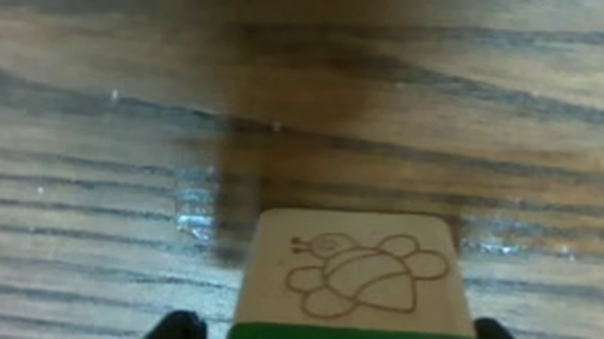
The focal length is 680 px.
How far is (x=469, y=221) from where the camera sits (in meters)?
0.107

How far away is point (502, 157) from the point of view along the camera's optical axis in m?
0.101

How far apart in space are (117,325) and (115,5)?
2.16 inches

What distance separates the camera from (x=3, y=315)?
120 mm

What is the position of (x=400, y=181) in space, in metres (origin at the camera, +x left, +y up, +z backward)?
(-0.015, -0.002, -0.104)

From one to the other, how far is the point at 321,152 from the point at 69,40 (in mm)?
40

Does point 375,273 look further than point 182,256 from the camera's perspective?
No

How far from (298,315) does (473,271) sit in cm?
3.8

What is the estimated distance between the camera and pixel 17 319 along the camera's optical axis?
120mm

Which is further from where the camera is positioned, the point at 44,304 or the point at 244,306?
the point at 44,304

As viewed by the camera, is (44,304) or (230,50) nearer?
(230,50)

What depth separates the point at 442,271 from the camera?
0.092 m

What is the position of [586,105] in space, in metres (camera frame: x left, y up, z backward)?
(-0.042, 0.010, -0.097)

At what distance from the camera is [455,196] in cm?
10.5

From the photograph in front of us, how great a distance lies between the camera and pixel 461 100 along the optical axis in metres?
0.098

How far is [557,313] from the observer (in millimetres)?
113

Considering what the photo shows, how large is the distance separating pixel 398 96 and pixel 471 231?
0.026 m

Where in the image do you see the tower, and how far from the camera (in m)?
(359, 267), 0.093 m
